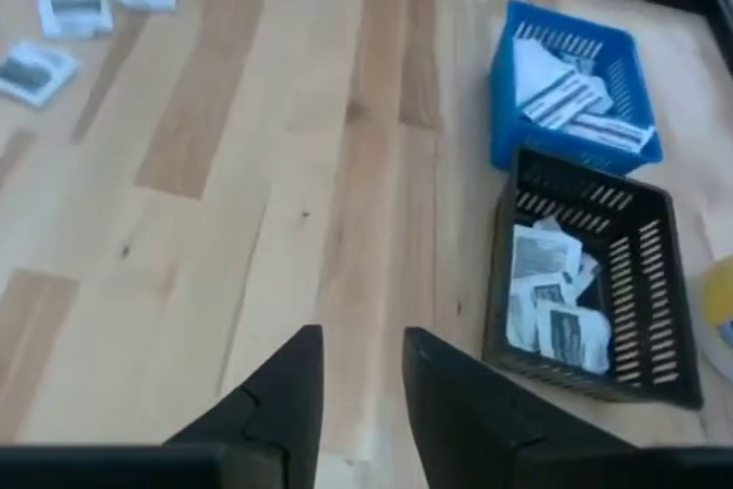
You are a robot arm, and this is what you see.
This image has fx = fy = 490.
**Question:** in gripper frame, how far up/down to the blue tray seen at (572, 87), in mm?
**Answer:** The up/down offset of the blue tray seen at (572, 87) from the tool axis, in the gripper frame, is 53 mm up.

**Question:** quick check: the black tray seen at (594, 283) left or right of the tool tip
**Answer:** Easy: right.

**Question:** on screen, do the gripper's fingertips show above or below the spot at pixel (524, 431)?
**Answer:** The gripper's fingertips appear above the spot at pixel (524, 431) in the picture.

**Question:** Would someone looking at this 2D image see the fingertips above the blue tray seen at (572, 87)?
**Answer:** No.

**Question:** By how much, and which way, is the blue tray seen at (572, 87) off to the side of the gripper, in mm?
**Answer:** 188 mm right, approximately.

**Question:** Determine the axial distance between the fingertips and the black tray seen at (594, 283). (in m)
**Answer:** 0.215 m forward.

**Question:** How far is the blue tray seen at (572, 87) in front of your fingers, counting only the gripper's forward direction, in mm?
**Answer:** The blue tray seen at (572, 87) is 312 mm ahead.

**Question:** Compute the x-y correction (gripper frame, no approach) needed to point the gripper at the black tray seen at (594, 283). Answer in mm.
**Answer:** In the gripper's frame, pointing the fingers straight at the black tray seen at (594, 283) calls for a shift of 179 mm right and 74 mm down.

